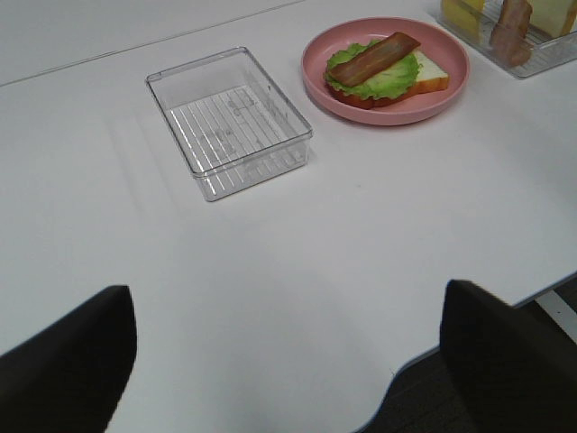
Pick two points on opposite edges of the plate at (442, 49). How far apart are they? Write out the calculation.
Actual size ≈ 20.4 cm
Endpoints: (302, 71), (469, 71)
Apparent size = 469 − 302 = 167 px
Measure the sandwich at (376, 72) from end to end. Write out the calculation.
Actual size ≈ 13.8 cm
Endpoints: (327, 85), (430, 59)
Apparent size = √((430 − 327)² + (85 − 59)²) = 106 px
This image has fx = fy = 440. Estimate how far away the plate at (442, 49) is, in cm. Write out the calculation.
Depth = focal length × actual size ÷ apparent size = 440 × 20.4 ÷ 167 = 53.7 cm
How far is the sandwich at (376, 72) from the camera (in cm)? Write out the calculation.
Depth = focal length × actual size ÷ apparent size = 440 × 13.8 ÷ 106 = 57.3 cm
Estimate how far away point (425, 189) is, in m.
0.464
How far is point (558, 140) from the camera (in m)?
0.502
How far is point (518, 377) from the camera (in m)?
0.086
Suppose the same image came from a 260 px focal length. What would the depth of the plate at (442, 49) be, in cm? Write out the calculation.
Depth = focal length × actual size ÷ apparent size = 260 × 20.4 ÷ 167 = 31.8 cm
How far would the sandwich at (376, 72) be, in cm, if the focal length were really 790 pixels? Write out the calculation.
Depth = focal length × actual size ÷ apparent size = 790 × 13.8 ÷ 106 = 102.8 cm
